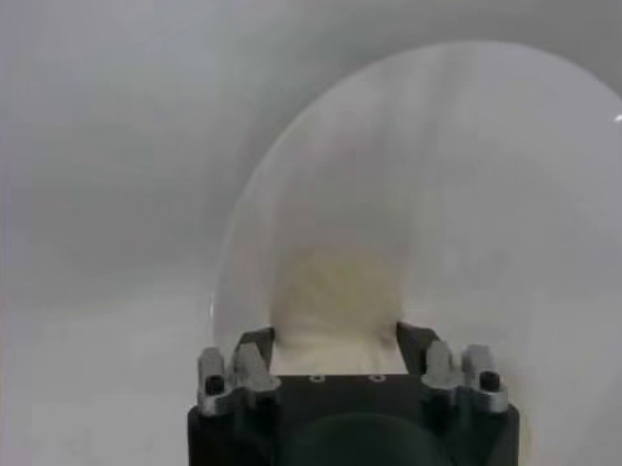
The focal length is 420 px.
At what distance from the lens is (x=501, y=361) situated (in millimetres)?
276

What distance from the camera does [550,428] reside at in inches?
11.26

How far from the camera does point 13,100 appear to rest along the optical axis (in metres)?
0.220

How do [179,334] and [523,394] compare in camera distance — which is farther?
[523,394]

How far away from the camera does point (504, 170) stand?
0.260 meters

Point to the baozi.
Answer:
(335,298)

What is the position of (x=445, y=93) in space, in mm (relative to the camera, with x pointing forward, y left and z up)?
(234, -76, 78)

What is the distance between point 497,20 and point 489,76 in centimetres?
5.0

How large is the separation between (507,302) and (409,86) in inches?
6.05

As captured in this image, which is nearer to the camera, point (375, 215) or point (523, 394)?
point (375, 215)

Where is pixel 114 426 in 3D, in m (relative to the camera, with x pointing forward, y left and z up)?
(0.244, 0.116, -0.114)

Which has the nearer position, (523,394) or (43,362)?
(43,362)

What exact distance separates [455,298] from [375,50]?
0.161 m

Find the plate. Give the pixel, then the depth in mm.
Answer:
(520, 190), 264 mm

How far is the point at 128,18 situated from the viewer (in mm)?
224

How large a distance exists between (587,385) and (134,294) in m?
0.309

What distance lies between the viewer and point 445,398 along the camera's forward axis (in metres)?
0.151

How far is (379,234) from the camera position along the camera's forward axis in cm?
25.3

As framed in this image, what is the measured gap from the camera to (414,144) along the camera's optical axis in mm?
244
